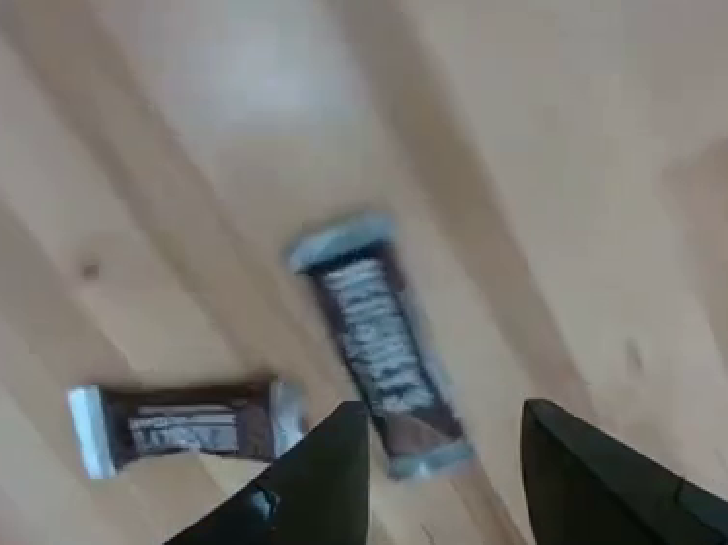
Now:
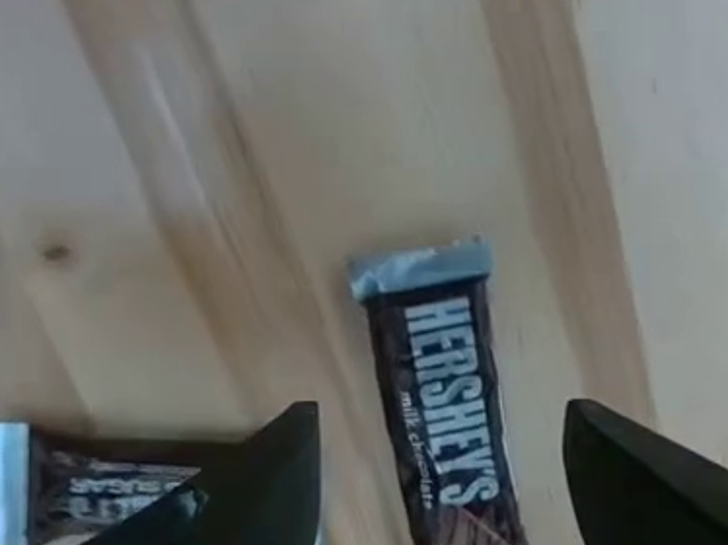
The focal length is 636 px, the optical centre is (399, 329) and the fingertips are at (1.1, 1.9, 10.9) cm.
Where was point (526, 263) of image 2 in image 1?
[421, 224]
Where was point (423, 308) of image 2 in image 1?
[342, 271]
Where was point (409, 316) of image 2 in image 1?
[333, 278]
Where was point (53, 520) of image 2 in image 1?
[126, 449]
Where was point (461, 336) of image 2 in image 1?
[375, 287]
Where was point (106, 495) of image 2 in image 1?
[153, 428]
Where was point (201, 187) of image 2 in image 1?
[173, 208]
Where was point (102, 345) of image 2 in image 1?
[133, 327]
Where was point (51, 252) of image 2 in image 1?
[87, 269]
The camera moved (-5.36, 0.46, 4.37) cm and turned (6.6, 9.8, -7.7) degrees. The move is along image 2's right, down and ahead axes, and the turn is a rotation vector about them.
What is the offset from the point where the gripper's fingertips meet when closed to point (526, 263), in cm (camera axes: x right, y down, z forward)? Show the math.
Same point in image 1: (421, 224)
Lens distortion: small
Without the rotation = (421, 224) rotated by (-6.6, -9.8, 7.7) degrees = (321, 294)
Parallax in x = 321 - 526 = -205 px
Pixels from centre = 321 - 399 = -78 px
Depth = (focal length · move right - pixels from centre · move ahead) / parallax = (636 · (-5.36) - (-78) · 4.37) / (-205) = (-3408.96 - (-340.86)) / (-205) = -3068.1 / (-205) = 15.0 cm
Right of the camera = (x - centre x) · depth / focal length = (526 - 399) · 15.0 / 636 = 3.0 cm
Down from the camera = (y - centre y) · depth / focal length = (263 - 329) · 15.0 / 636 = -1.6 cm
Offset = (right, down, depth) - fingertips = (3.0, -1.6, 15.0) - (1.1, 1.9, 10.9) = (1.9, -3.5, 4.1) cm
Between the fingers? no
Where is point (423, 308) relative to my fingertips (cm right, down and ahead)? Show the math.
Same point in image 1: (342, 271)
Lens distortion: small
Without the rotation = (342, 271) rotated by (-6.6, -9.8, 7.7) degrees = (234, 329)
Parallax in x = 234 - 423 = -189 px
Pixels from centre = 234 - 399 = -165 px
Depth = (focal length · move right - pixels from centre · move ahead) / parallax = (636 · (-5.36) - (-165) · 4.37) / (-189) = (-3408.96 - (-721.05)) / (-189) = -2687.91 / (-189) = 14.2 cm
Right of the camera = (x - centre x) · depth / focal length = (423 - 399) · 14.2 / 636 = 0.5 cm
Down from the camera = (y - centre y) · depth / focal length = (308 - 329) · 14.2 / 636 = -0.5 cm
Offset = (right, down, depth) - fingertips = (0.5, -0.5, 14.2) - (1.1, 1.9, 10.9) = (-0.6, -2.4, 3.3) cm
Between the fingers? no
